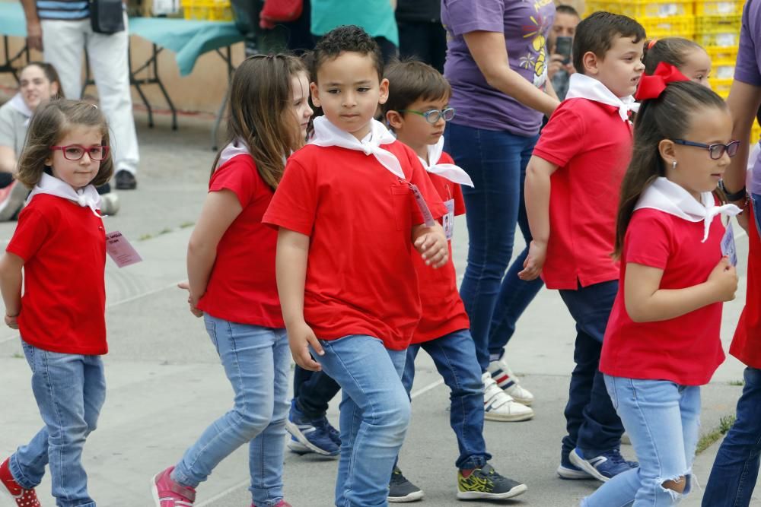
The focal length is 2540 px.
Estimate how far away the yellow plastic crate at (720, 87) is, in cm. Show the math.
Endpoints: (708, 81), (732, 81)
Real span: about 19.2 cm
Apparent span = 732 - 708 = 24 px
Distance from the camera = focal length * real span / apparent span = 2540 * 19.2 / 24 = 2032.0 cm
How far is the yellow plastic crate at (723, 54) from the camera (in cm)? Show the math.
Endpoints: (705, 49), (737, 48)
Real span: about 26.5 cm
Apparent span = sqrt((737 - 705)^2 + (49 - 48)^2) = 32 px
Distance from the camera = focal length * real span / apparent span = 2540 * 26.5 / 32 = 2103.4 cm
